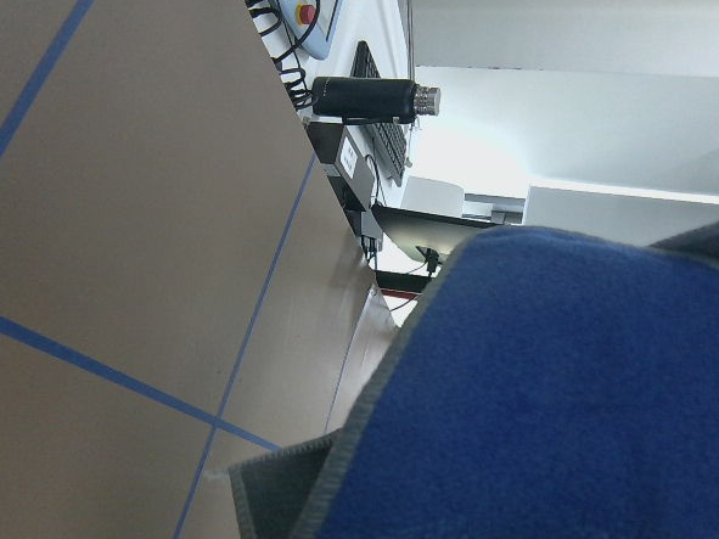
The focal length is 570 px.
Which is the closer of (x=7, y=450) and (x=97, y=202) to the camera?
(x=7, y=450)

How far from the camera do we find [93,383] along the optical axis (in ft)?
1.56

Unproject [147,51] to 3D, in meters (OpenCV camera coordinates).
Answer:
(-0.179, -0.184, 0.483)

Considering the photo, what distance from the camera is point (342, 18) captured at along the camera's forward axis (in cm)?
109.8

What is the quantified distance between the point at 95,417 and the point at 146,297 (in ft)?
0.37

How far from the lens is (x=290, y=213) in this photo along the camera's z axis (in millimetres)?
784

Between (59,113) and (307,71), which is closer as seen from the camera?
(59,113)

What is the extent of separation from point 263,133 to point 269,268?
0.17 meters

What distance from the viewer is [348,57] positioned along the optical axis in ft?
3.82

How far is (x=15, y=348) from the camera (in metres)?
0.40

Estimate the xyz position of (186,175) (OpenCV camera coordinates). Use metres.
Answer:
(-0.169, -0.092, 0.556)

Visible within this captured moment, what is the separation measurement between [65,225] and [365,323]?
819 mm

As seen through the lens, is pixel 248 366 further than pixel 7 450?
Yes

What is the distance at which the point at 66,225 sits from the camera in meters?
0.43

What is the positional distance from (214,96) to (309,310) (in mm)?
407

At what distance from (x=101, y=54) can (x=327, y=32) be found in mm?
630

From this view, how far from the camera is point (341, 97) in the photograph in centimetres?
101.3

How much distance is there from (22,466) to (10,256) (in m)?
0.16

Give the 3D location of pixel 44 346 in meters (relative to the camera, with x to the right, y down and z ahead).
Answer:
(-0.236, 0.057, 0.423)

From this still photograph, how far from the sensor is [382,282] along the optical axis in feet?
4.13

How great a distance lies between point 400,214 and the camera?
1.00 metres

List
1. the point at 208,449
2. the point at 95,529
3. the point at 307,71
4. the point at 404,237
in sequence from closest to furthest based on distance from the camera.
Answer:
the point at 95,529 < the point at 208,449 < the point at 307,71 < the point at 404,237

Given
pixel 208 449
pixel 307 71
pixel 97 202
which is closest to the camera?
pixel 97 202
